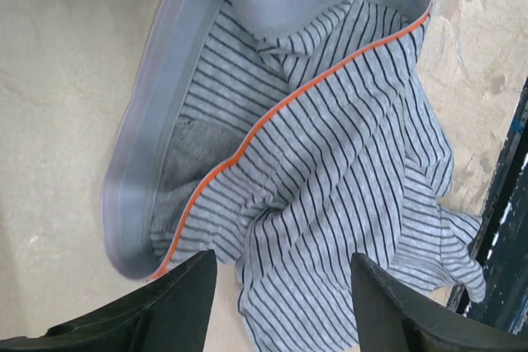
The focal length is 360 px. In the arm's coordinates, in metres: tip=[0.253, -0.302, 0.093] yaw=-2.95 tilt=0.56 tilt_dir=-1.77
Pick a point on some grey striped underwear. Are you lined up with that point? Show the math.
Grey striped underwear: at (279, 168)
Where the gripper would land: (260, 206)
Gap right in the picture ≈ 0.010 m
Gap up in the picture ≈ 0.022 m
Picture right, in the arm's axes = (cos(yaw), sin(yaw)) = (cos(-2.95), sin(-2.95)) = (-0.982, -0.190)
Picture up, in the arm's axes = (-sin(yaw), cos(yaw)) = (0.190, -0.982)
Move = gap right × picture right + gap up × picture up = 0.010 × (-0.982, -0.190) + 0.022 × (0.190, -0.982) = (-0.006, -0.024) m
New position = tip + move = (0.253, -0.302) + (-0.006, -0.024) = (0.247, -0.326) m
Distance to move = √((-0.006)² + (-0.024)²) = 0.025 m
Lined up (within 0.02 m)? 0.025 ≥ 0.02, so no
